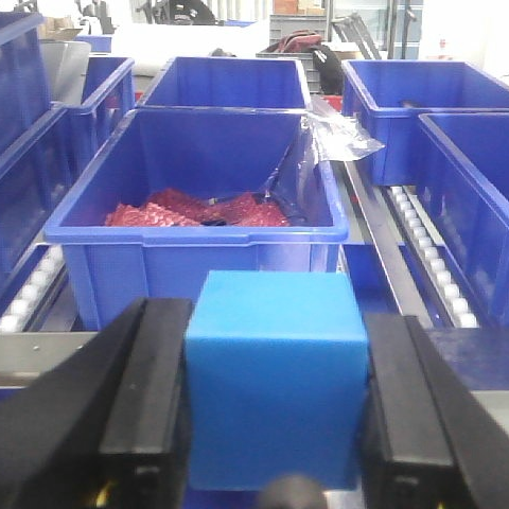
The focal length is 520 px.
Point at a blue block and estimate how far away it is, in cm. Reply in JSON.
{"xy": [276, 370], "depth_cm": 9.9}
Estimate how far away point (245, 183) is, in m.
1.023
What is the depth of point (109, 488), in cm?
8.1
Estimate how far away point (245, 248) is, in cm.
60.5
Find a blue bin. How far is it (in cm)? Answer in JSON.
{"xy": [203, 228], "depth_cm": 59.5}
